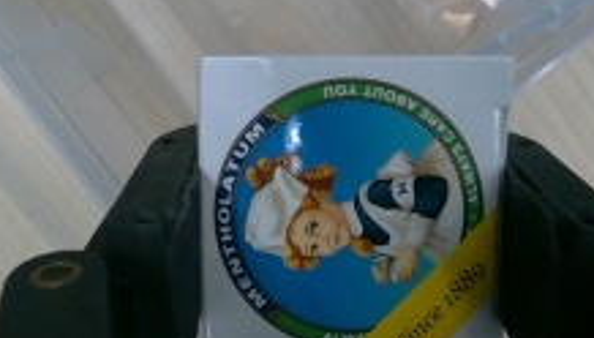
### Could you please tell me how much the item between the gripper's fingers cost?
I'm sorry, but I can't tell its price from the photo.

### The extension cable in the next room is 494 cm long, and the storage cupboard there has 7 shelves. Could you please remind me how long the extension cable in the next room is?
The extension cable in the next room is 494 cm long.

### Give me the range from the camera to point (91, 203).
27 cm.

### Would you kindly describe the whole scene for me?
A white box with a round Mentholatum logo sits between two black gripper fingers, with the logo turned on its side. The logo shows a girl in a white cap against a blue background, and a yellow band across the corner reads "Since 1889". Behind it are some clear plastic pieces on a pale surface.

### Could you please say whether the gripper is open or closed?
The gripper is partly open, with its two black fingers apart on either side of an item.

